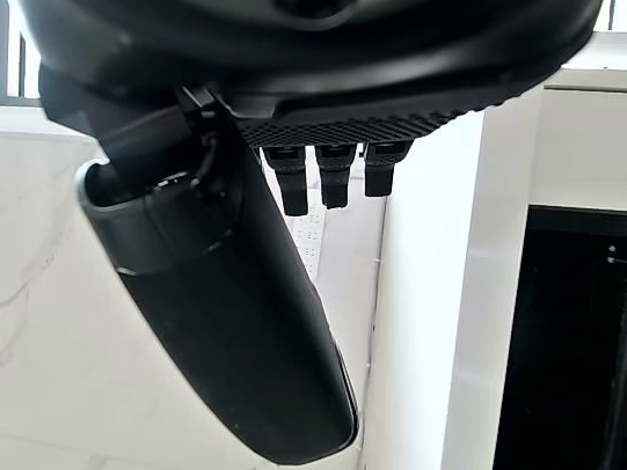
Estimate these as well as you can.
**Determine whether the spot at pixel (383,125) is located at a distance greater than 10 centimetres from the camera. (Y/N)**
N

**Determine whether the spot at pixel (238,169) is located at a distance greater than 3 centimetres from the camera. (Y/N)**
Y

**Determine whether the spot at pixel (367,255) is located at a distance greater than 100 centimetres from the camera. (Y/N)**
N

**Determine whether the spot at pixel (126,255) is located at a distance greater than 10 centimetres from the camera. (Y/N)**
N

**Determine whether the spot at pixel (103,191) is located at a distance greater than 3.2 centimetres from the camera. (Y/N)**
Y

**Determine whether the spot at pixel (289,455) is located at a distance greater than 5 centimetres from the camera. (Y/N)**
Y

